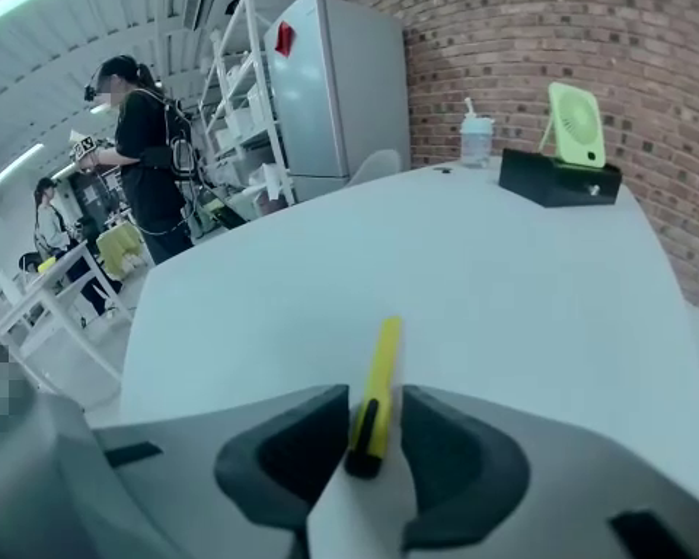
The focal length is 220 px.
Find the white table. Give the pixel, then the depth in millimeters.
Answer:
(523, 280), 162 millimeters

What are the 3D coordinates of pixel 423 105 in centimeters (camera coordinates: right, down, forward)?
(39.4, -99.6, 101.1)

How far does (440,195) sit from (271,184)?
4.365ft

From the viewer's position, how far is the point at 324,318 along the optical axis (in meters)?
0.173

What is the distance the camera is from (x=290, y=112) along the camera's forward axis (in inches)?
38.37

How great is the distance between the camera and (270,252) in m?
0.283

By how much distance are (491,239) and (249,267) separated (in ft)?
0.953

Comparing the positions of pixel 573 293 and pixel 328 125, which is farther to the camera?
pixel 328 125

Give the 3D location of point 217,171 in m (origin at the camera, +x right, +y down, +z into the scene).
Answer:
(-1.771, -1.410, 2.570)

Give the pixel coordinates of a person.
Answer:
(144,156)

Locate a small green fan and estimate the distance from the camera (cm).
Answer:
(570,159), 26.0 cm

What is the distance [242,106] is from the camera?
1.656 m

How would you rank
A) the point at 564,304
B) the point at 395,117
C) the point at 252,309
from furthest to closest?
the point at 395,117
the point at 252,309
the point at 564,304

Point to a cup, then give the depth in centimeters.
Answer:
(476,137), 49.4 centimeters

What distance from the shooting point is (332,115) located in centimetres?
79.7

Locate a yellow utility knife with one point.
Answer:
(377, 379)

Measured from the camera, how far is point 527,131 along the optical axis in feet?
2.250

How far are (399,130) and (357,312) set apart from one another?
4.119ft

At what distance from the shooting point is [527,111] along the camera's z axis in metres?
0.636

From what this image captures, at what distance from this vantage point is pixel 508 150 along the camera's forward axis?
32.7cm

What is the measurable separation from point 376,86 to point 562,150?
0.948m

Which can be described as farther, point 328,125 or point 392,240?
point 328,125
